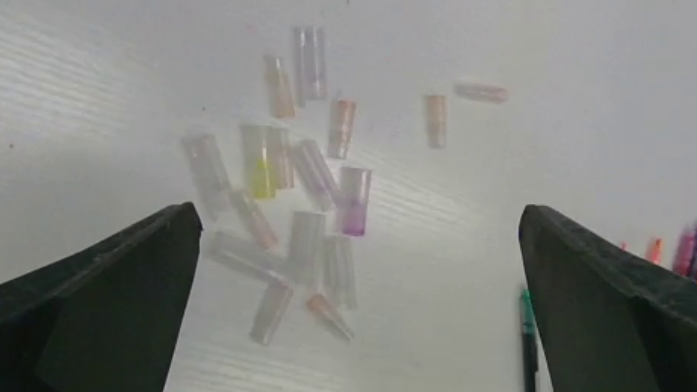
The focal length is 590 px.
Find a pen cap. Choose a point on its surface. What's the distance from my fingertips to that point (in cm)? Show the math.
Where the fingertips would meet: at (358, 217), depth ≈ 14.9 cm
Pen cap: at (212, 180), depth ≈ 30.6 cm
Forward = object depth - fingertip depth = 30.6 - 14.9 = 15.7 cm
Right of the fingertips ≈ -8.2 cm
Down from the fingertips ≈ -0.1 cm
Straight-line distance = √(forward² + right² + down²) = √(15.7² + (-8.2)² + (-0.1)²) = 17.7 cm
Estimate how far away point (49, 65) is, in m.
0.271
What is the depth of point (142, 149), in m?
0.290
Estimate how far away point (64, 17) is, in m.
0.273
